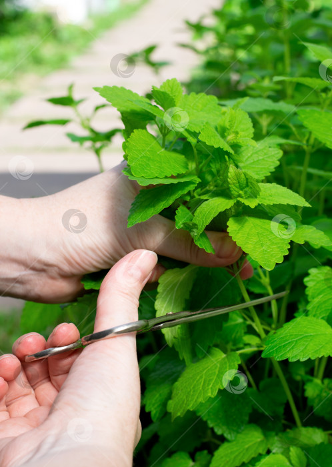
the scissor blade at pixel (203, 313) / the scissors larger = the scissors
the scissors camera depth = 40.0 cm
